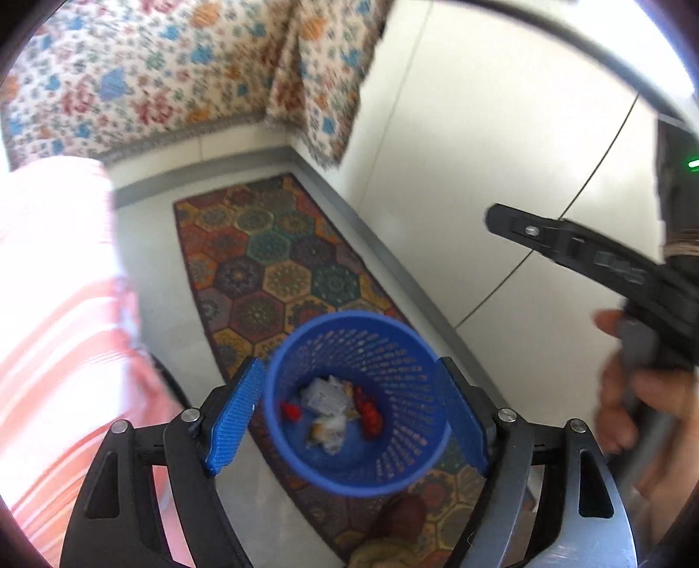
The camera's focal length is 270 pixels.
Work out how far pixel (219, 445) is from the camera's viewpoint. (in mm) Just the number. 63
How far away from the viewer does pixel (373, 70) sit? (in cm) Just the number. 48.9
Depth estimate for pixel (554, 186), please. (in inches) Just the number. 11.2
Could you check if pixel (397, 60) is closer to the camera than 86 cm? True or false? true
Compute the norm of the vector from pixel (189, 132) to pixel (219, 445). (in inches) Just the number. 35.7
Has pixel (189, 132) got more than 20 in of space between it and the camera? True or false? true
